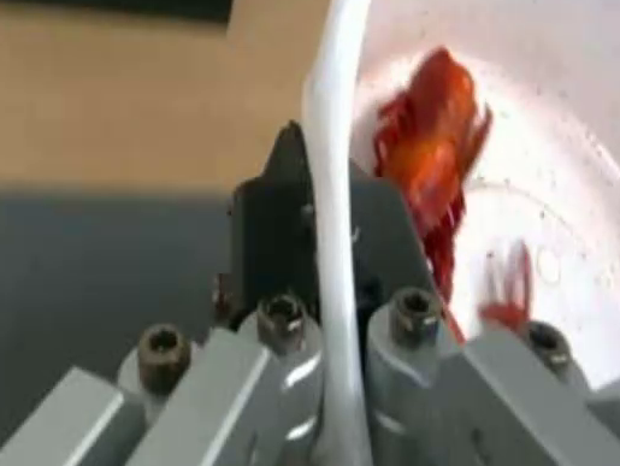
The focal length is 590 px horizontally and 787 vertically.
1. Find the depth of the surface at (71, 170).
Its depth is about 36.0 centimeters.
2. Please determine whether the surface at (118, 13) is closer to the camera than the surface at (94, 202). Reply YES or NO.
NO
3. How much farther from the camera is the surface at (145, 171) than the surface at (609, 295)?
Around 14.5 centimeters deeper.
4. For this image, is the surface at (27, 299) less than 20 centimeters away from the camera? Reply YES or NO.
NO
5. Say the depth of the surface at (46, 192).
I'd say 34.4 centimeters.
